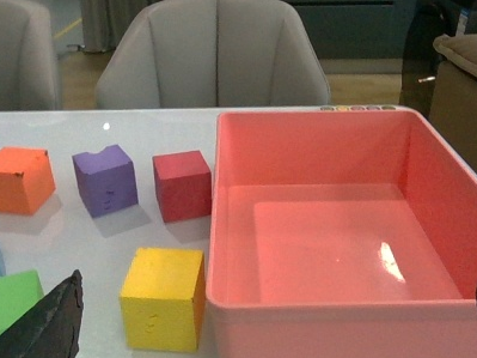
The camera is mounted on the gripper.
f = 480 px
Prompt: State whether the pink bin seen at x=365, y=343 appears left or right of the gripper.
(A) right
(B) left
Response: (A)

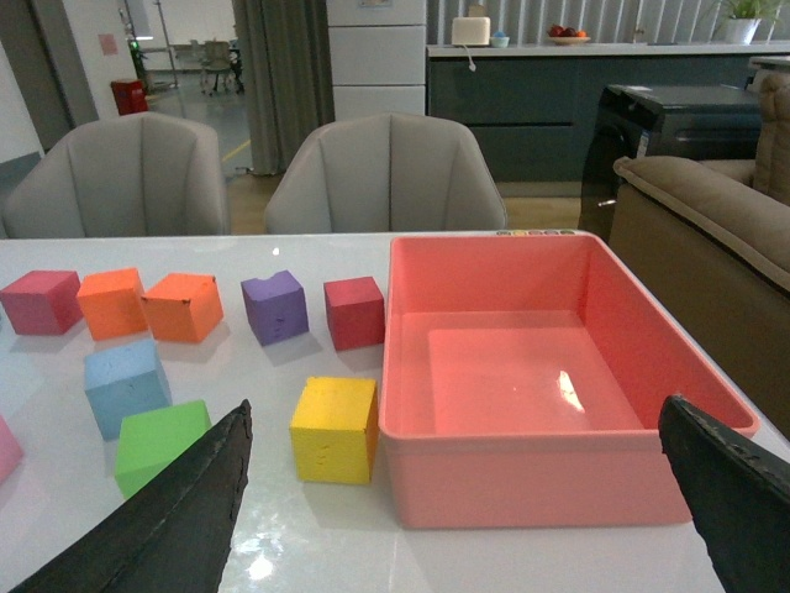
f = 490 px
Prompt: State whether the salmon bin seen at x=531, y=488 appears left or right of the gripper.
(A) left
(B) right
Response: (B)

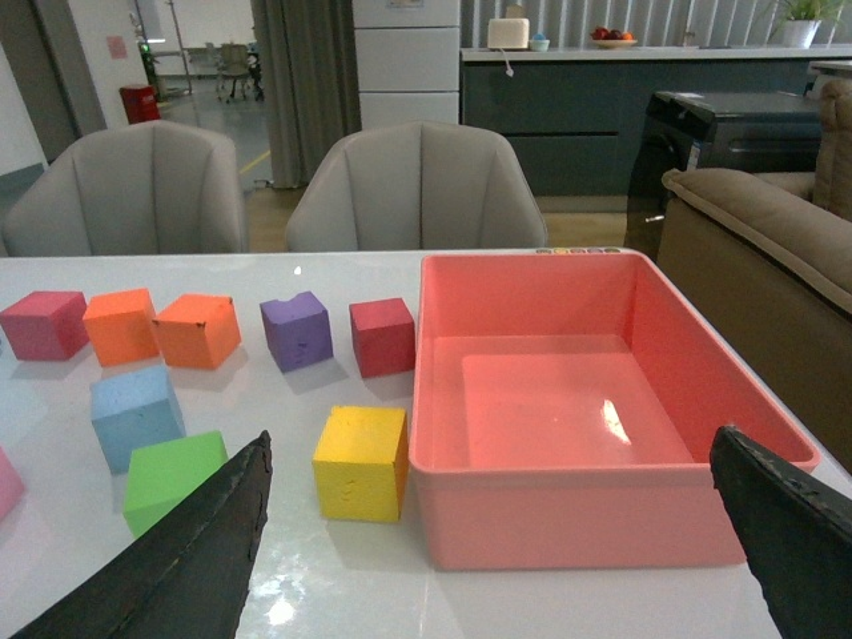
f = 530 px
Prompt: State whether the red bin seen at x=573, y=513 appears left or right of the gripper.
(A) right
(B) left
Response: (A)

